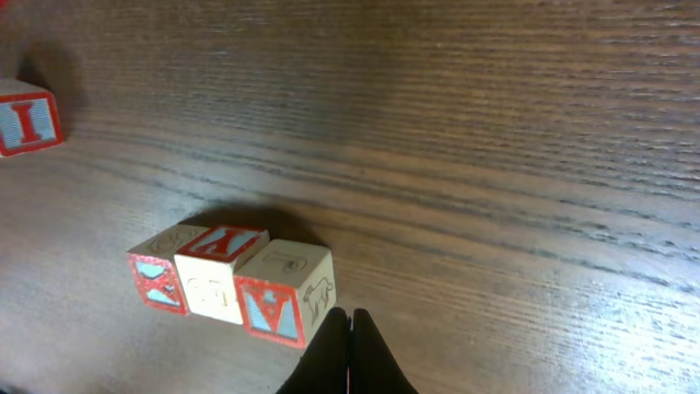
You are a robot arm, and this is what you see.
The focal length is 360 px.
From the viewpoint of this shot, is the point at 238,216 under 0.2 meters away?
Yes
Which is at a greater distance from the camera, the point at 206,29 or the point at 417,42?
point at 206,29
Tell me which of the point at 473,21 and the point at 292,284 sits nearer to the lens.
point at 473,21
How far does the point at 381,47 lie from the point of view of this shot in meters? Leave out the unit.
0.119
